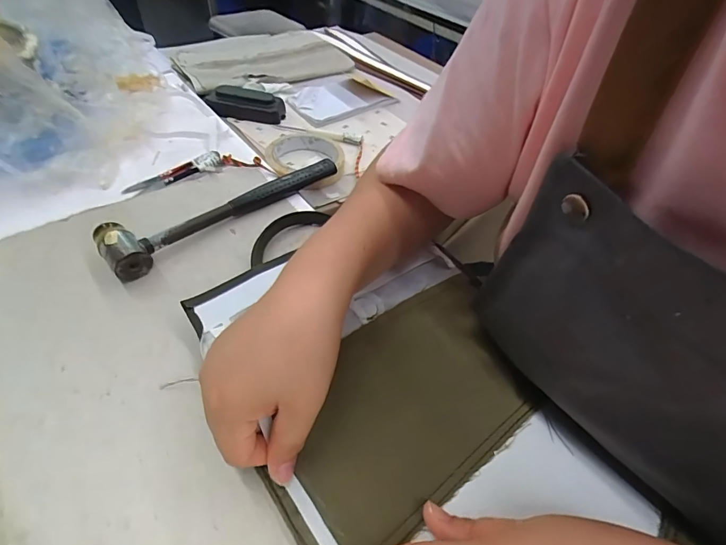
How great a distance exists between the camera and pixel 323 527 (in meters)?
0.225

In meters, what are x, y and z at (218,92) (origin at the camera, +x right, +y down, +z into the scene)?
(-0.203, -0.253, 0.557)

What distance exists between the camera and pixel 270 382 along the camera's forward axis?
8.10 inches

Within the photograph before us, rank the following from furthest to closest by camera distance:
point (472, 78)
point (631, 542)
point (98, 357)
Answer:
point (98, 357) → point (472, 78) → point (631, 542)

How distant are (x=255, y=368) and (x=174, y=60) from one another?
25.64 inches

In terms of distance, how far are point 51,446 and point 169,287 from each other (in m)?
0.135

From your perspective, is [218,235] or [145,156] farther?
[145,156]

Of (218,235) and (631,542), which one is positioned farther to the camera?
(218,235)

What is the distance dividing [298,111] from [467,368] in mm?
467

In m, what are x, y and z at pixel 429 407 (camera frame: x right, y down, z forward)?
(0.045, 0.092, 0.271)

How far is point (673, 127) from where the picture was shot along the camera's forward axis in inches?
6.34

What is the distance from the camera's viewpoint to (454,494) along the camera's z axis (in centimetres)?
23.8

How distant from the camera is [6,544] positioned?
217mm

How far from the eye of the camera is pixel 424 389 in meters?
0.280

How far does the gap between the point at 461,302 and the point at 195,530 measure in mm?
244

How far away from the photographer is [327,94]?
61.9 centimetres

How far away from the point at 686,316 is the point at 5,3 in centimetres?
74.0

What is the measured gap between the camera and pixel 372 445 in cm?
25.2

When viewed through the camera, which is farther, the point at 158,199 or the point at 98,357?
the point at 158,199

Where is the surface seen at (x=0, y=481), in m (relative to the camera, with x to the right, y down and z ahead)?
(-0.215, 0.124, 0.235)

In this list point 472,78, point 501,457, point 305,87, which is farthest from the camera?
point 305,87

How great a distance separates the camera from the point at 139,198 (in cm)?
40.7

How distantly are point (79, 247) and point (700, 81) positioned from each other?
43.7cm
